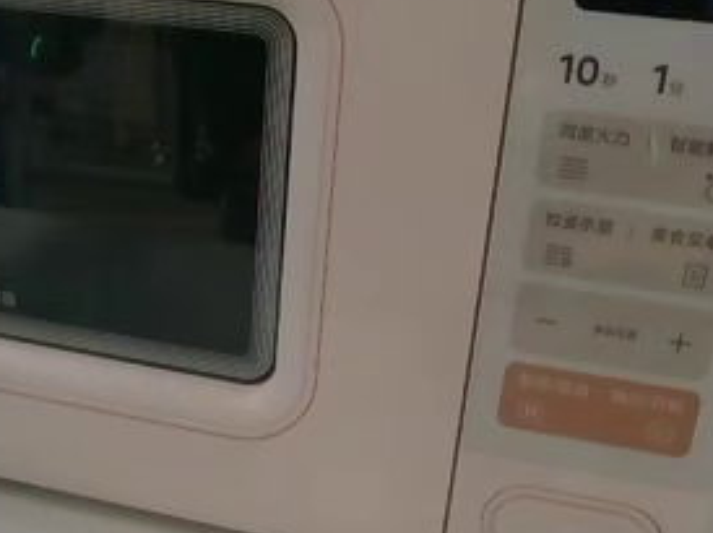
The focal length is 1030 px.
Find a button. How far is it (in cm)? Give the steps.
Position in the image: (542, 401)
Opposite edges: (500, 393), (696, 426)
Span in the image = √((696 − 500)² + (426 − 393)²) = 199 px
True span ≈ 5.9 cm
Distance = focal length × true span ÷ span in the image = 1030 × 5.9 ÷ 199 = 30.5 cm
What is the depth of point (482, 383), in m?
0.323
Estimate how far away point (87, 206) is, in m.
0.346
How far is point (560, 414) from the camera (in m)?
0.319
